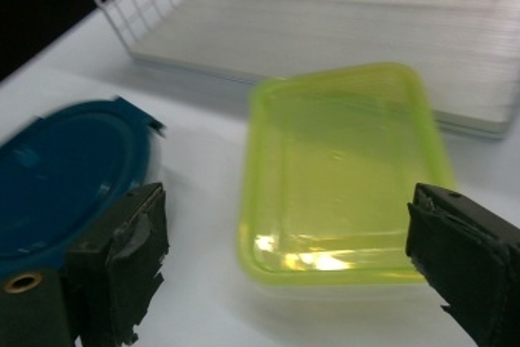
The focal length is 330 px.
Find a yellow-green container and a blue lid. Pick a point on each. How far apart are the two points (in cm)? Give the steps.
Yellow-green container: pixel (333, 177), depth ≈ 20.4 cm
Blue lid: pixel (42, 191), depth ≈ 21.2 cm
Offset in the image plane ≈ 18.4 cm
Depth offset = 21.2 - 20.4 = 0.8 cm
Straight-line distance = √(offset in the image plane² + depth offset²) = √(18.4² + 0.8²) = 18.4 cm
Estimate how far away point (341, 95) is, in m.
0.23
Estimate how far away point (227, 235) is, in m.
0.24
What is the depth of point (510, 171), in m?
0.21
